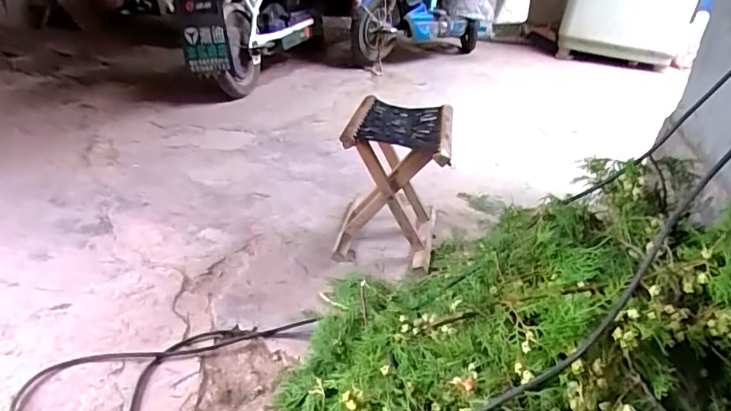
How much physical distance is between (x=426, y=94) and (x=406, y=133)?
1.585 meters

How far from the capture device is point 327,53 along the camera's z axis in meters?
2.661

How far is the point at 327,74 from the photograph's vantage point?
229.8 cm

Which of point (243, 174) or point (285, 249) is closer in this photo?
point (285, 249)

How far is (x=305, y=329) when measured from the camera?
40.63 inches

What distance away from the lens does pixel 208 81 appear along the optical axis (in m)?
1.969

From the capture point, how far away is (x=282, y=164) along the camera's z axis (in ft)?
5.240

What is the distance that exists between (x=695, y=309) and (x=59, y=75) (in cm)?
223.4

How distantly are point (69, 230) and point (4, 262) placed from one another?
0.147m

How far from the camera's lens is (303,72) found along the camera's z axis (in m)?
2.334

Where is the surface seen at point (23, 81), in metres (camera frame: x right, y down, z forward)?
(-1.405, -0.508, 2.095)

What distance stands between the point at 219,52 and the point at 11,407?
1.326 metres

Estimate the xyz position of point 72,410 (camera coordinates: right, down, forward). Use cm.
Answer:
(-46.5, 32.5, 80.9)

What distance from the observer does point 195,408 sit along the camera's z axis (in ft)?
2.781

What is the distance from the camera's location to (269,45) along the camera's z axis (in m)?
2.260

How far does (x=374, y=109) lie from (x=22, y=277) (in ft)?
2.819

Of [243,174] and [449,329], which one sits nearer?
[449,329]

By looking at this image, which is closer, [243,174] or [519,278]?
[519,278]

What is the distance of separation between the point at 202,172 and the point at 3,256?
52.6cm

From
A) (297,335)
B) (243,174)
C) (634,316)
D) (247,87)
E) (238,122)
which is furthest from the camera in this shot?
(247,87)

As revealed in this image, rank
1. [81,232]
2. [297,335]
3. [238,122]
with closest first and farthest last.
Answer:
[297,335]
[81,232]
[238,122]

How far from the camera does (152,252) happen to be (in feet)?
3.925

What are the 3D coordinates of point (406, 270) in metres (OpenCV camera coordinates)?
(0.096, 0.152, 1.196)
